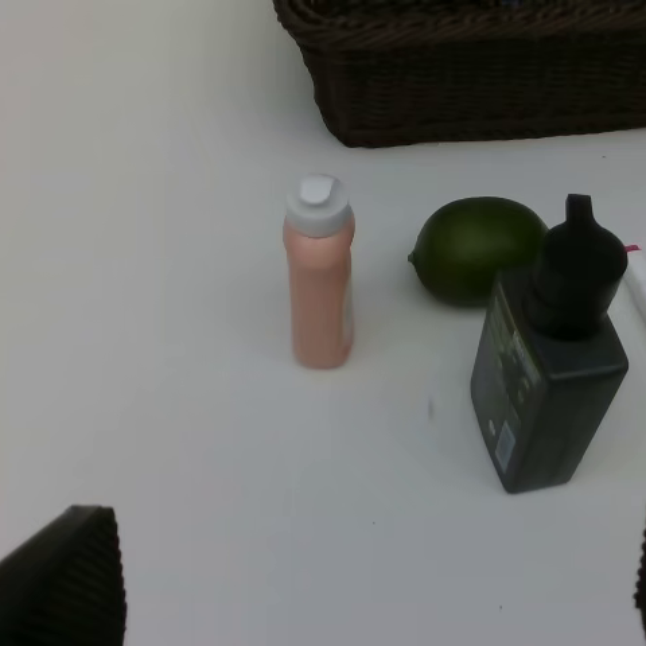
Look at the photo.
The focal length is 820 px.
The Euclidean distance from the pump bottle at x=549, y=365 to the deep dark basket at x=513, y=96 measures 255 mm.
